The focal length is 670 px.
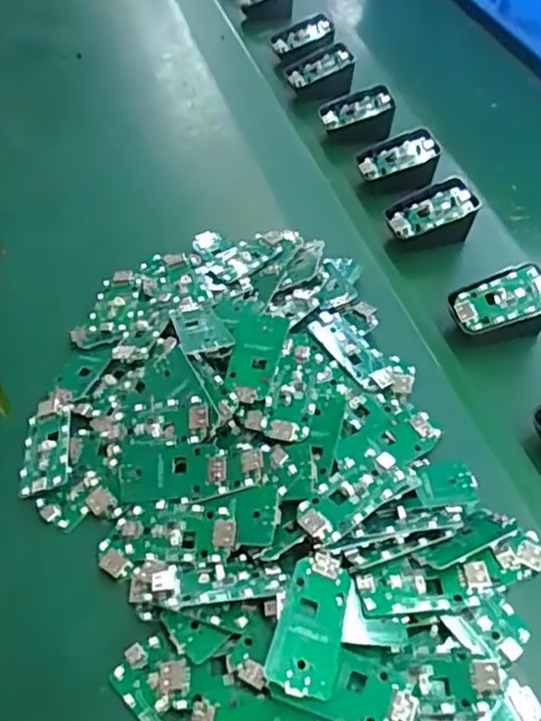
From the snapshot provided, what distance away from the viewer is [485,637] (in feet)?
1.056

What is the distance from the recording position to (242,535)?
356mm

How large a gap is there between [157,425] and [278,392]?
0.244 feet

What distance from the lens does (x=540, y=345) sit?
1.570 ft

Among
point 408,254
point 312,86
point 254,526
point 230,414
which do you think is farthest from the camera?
point 312,86

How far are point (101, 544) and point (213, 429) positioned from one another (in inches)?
3.46

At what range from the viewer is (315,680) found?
304 mm

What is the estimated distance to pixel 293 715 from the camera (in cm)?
30.6

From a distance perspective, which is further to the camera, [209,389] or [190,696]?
[209,389]

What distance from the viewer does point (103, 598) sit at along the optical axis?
356 mm

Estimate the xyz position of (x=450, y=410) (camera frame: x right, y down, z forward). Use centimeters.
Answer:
(11.7, 3.3, 43.5)

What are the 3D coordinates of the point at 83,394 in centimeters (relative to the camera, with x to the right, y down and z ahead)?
(-12.0, 2.2, 42.9)

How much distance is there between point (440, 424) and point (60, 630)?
0.816 ft

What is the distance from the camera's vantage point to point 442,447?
0.409m

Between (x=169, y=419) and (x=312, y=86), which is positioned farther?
(x=312, y=86)

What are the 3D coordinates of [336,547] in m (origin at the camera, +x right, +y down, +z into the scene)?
(0.033, 0.096, 0.342)

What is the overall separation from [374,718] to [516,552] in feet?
0.381

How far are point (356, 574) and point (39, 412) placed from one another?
0.220m

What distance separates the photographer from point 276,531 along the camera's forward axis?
352 millimetres

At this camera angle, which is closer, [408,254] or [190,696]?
[190,696]

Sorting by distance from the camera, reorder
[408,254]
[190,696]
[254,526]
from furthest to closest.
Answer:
[408,254] > [254,526] > [190,696]

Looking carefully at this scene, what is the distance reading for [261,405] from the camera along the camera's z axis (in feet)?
1.306

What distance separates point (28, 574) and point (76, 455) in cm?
7.1
